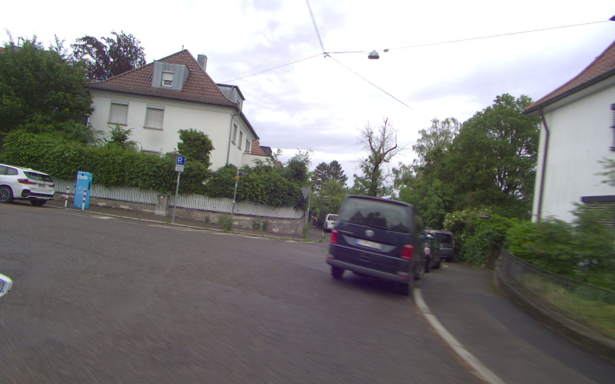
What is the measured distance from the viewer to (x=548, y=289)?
23.9 feet

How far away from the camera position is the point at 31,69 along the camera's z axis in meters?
19.1

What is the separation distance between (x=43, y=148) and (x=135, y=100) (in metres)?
7.13

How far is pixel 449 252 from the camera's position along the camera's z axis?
1849cm

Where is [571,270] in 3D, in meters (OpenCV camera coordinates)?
(6.63, 1.71, 7.98)

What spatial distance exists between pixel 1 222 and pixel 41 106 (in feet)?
64.3

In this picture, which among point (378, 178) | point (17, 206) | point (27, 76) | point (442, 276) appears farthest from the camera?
point (378, 178)

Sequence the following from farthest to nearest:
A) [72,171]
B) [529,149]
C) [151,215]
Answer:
[529,149] → [72,171] → [151,215]

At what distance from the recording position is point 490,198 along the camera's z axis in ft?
71.3

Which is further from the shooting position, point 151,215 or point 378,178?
point 378,178

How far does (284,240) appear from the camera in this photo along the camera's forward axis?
14.9 m

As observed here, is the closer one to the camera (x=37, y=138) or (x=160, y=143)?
(x=37, y=138)

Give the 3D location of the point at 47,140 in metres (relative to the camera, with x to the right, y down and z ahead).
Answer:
(-14.73, -3.29, 17.81)

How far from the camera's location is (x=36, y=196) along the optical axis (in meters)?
14.0

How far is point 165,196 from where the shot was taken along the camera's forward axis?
1725cm

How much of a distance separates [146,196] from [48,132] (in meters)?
6.92

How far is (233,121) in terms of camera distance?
23.5 metres

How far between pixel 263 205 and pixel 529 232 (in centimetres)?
1322

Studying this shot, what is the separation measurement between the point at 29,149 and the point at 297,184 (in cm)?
1519

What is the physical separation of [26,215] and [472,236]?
19013 mm

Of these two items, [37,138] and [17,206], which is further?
[37,138]

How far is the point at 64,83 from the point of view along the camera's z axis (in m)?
20.4

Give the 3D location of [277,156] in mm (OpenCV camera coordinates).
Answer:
(-1979, -2707, 19873)
